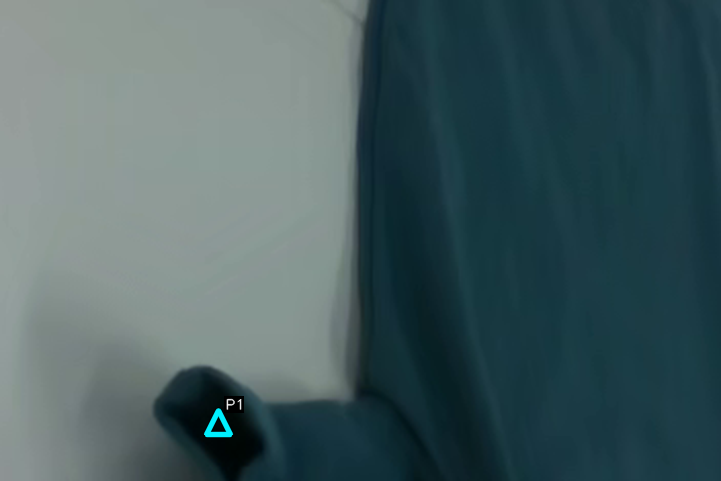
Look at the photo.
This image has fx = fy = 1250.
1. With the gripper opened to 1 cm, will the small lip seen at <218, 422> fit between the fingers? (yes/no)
No
